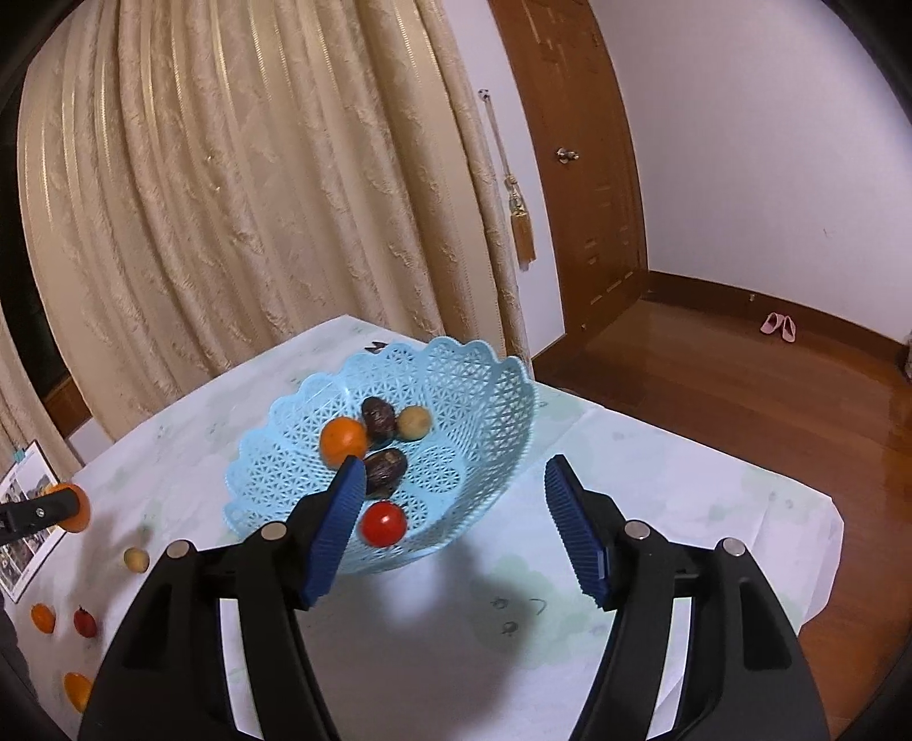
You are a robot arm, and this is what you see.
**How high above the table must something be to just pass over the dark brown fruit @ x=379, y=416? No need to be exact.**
4 cm

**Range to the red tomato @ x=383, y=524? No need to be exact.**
18 cm

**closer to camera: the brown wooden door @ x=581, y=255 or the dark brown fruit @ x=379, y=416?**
the dark brown fruit

